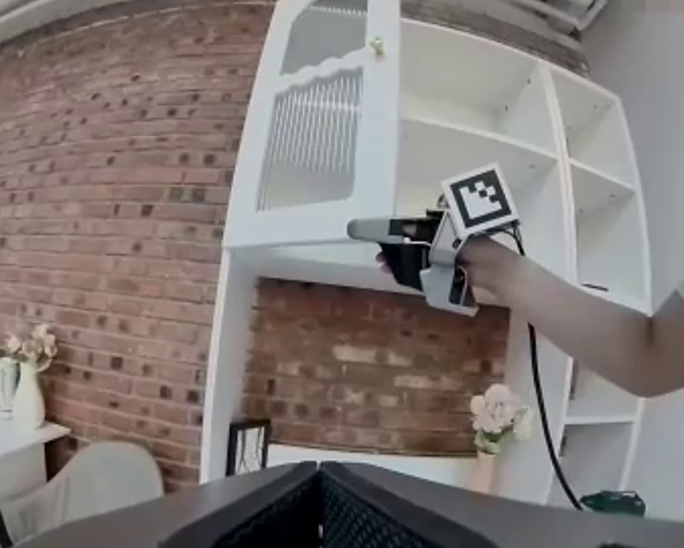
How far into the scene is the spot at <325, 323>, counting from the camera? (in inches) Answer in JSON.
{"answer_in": 32.1}
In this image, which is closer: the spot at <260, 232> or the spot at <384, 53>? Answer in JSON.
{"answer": "spot at <260, 232>"}
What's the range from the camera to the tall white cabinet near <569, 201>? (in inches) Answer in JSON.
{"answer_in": 24.0}
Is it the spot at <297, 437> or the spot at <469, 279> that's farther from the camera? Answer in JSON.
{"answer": "spot at <297, 437>"}
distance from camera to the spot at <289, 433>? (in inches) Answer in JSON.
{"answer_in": 29.7}
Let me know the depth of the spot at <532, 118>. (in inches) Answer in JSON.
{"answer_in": 28.7}
